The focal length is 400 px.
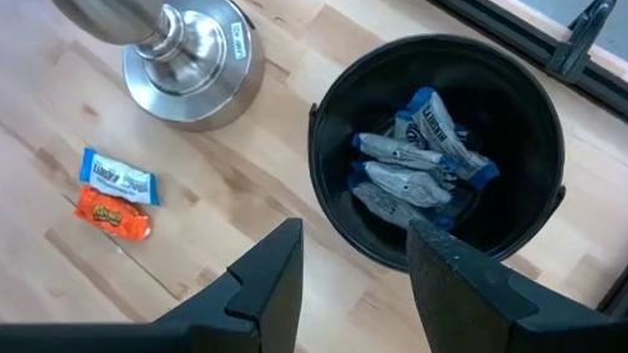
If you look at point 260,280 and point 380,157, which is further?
point 380,157

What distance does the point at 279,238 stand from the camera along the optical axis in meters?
0.092

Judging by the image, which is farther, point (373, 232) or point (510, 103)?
point (373, 232)

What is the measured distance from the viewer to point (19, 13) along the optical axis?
44.6 centimetres

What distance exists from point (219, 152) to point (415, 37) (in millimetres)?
216

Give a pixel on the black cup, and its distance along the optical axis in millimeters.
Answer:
(436, 151), 309 millimeters

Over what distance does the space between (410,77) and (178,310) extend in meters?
0.267

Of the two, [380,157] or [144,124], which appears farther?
[144,124]

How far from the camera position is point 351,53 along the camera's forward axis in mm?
371

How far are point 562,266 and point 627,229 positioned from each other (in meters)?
0.058

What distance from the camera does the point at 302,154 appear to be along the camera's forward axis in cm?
36.9

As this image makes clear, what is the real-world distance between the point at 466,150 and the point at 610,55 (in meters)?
0.154

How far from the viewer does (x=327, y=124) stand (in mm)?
266

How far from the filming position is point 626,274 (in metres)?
0.307

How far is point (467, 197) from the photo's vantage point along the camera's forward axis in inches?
12.59

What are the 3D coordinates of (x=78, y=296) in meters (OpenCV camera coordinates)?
(-0.228, 0.116, 0.397)

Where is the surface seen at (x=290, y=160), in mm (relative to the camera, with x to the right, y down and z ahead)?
(-21, -15, 371)

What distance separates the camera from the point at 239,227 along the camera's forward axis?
373mm
